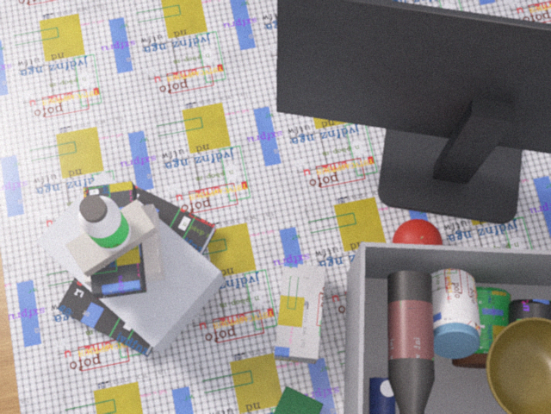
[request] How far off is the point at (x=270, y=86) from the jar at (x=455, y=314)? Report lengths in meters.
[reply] 0.498 m
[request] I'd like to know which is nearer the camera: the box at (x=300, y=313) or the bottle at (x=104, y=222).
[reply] the bottle
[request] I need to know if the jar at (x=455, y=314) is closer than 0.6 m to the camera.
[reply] no
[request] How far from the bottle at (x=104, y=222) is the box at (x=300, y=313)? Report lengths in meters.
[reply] 0.352 m
